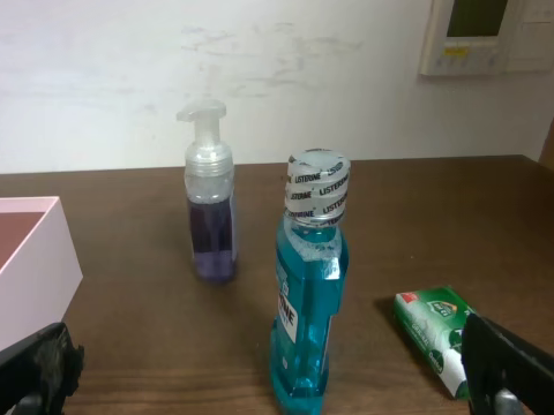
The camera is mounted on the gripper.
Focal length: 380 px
the point at x=181, y=108 z distance from camera: 573 mm
the point at x=73, y=372 z distance from camera: 85 mm
the point at x=172, y=152 z distance from camera: 605 mm
the point at x=386, y=74 z distance from camera: 597 mm
the point at x=279, y=82 z distance from camera: 578 mm
the point at x=376, y=114 z distance from camera: 629 mm
estimated depth of the point at x=103, y=315: 323 mm
